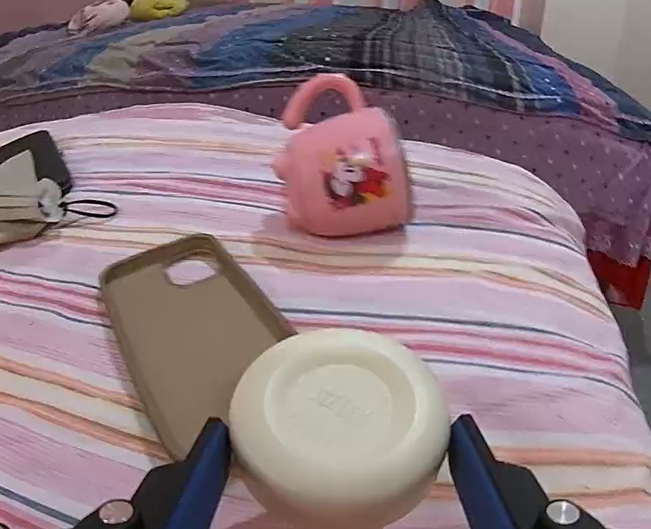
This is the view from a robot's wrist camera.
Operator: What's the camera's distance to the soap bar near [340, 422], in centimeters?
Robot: Approximately 10.4 centimeters.
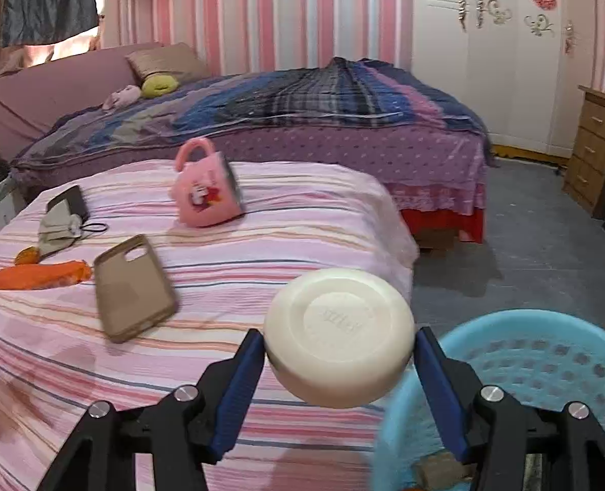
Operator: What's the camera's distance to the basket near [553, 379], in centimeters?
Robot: Approximately 19.9 centimeters.
